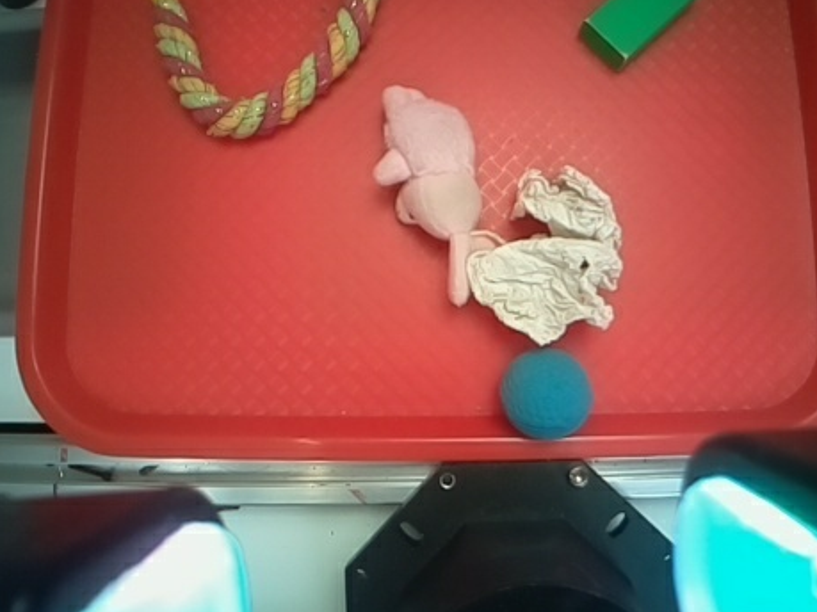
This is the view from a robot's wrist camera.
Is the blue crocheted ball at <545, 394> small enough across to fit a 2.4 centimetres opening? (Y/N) N.
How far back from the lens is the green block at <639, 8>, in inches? Approximately 11.7 inches.
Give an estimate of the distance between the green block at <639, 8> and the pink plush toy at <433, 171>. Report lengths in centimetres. Straight line: 14.1 centimetres.
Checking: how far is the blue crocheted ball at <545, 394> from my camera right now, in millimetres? Approximately 260 millimetres.
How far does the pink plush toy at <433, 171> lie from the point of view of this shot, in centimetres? About 27.3 centimetres from the camera.
